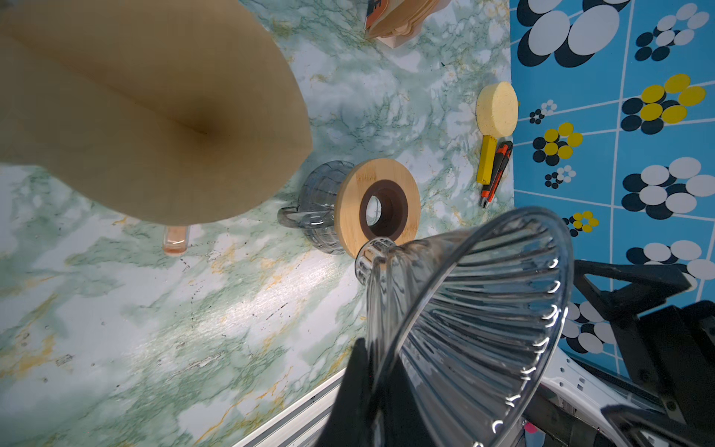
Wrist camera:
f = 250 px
Is the gap between the camera and the orange-black utility knife seen at (497, 170) smaller than 34 centimetres?
No
From the camera, how far is point (423, 382)? Round it.
About 12 centimetres
In terms of distance from the camera, does the yellow round sponge brush seen at (497, 108) exceed point (113, 121)?
Yes
Please estimate how far point (423, 382) lies from the orange-black utility knife seen at (497, 170). Round it.
About 50 centimetres
For this image, determine the depth of point (410, 59). Round it.
About 39 centimetres
Can you tell me which is farther away, point (428, 209) or point (547, 225)?
Point (428, 209)
